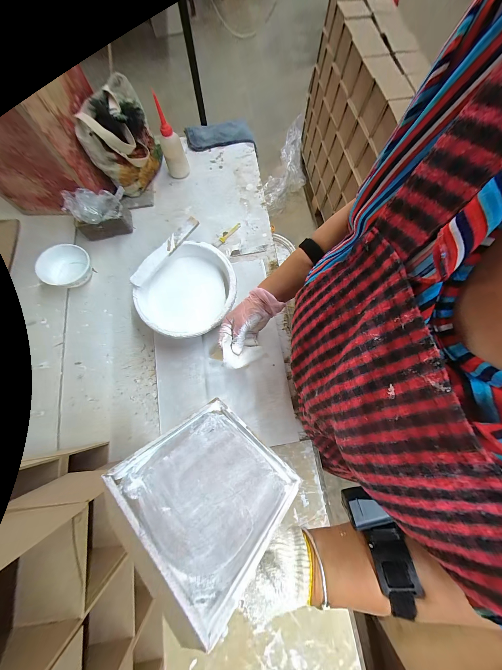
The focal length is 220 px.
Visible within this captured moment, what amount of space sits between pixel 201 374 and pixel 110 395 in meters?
0.219

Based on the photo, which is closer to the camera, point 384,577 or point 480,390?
point 480,390

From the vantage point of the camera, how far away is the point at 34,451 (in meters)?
0.456

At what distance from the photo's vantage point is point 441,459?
124mm

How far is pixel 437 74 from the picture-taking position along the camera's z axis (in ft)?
0.449

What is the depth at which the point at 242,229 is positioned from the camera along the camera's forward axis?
2.001ft

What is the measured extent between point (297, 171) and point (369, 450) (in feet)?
5.556

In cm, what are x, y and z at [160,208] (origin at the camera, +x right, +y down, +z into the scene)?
(-25.6, -35.8, 61.5)

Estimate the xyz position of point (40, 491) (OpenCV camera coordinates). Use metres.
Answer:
(-0.283, 0.211, 0.293)

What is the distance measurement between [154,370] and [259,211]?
51.5cm

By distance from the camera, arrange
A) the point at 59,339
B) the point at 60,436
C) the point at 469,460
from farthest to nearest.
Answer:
1. the point at 59,339
2. the point at 60,436
3. the point at 469,460

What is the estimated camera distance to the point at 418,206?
139 mm

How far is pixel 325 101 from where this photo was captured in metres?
1.042

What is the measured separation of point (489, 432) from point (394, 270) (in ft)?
0.338

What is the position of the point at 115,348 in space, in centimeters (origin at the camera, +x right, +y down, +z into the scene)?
(-33.1, 3.3, 53.2)

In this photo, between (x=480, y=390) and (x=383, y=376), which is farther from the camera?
(x=383, y=376)

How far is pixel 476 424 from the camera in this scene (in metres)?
0.113

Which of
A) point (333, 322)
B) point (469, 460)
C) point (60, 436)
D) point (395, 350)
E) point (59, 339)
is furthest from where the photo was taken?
point (59, 339)

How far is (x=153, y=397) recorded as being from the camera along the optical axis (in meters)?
0.507

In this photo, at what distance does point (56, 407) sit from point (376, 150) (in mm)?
1313

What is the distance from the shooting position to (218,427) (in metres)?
0.213

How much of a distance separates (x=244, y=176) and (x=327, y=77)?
88.2 centimetres

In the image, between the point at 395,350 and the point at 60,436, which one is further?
the point at 60,436
